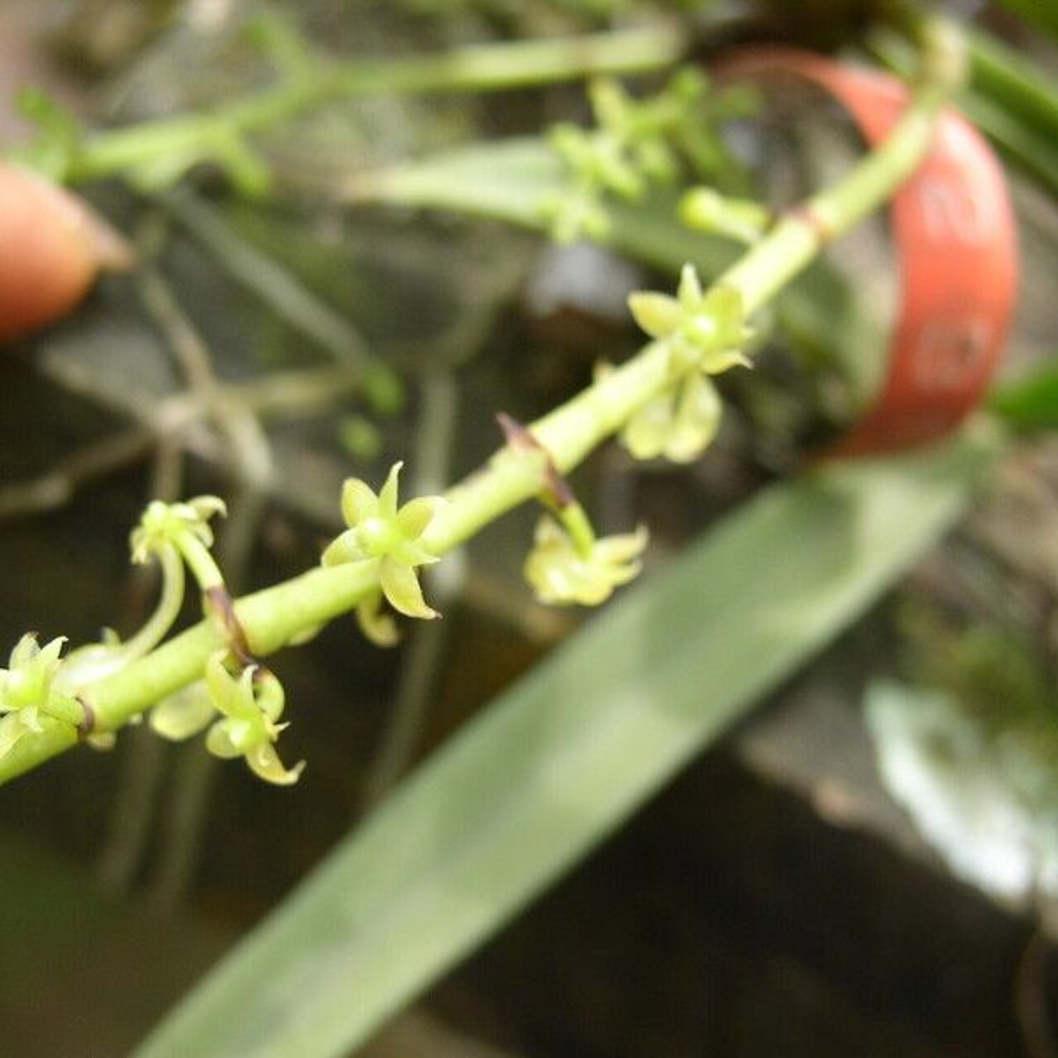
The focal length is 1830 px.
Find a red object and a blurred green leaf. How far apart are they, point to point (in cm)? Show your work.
Red object: at (930, 260), depth ~ 18.2 cm
Blurred green leaf: at (633, 233), depth ~ 19.3 cm
Offset across the image ~ 2.9 cm
Depth offset = 19.3 - 18.2 = 1.1 cm
Total distance = sqrt(offset across the image**2 + depth offset**2) = sqrt(2.9**2 + 1.1**2) = 3.1 cm
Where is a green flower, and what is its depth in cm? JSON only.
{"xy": [387, 543], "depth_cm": 12.3}
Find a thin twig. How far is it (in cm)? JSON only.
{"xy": [270, 281], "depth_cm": 20.7}
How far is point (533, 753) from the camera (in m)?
0.177
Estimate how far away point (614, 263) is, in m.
0.213
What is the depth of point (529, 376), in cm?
21.3
